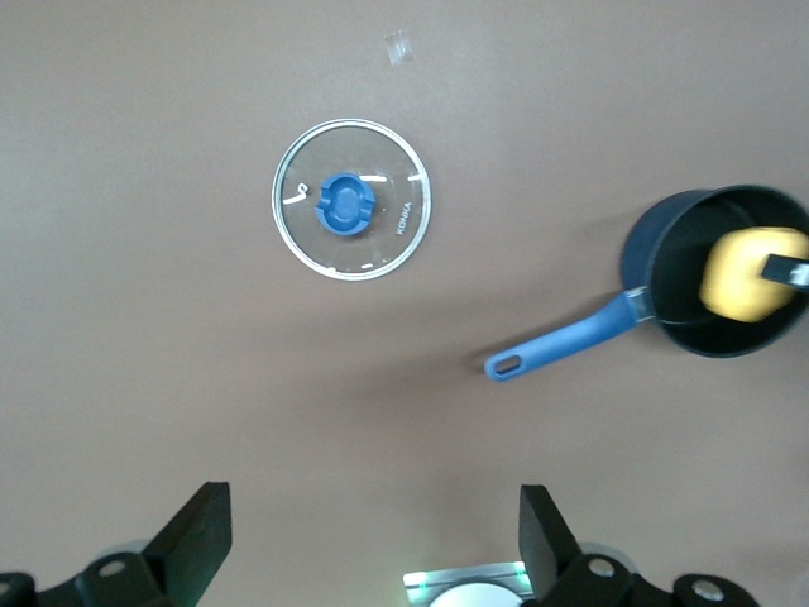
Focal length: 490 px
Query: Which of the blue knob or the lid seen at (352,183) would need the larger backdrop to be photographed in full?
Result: the lid
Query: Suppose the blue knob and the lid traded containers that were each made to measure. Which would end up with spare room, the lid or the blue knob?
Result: the blue knob
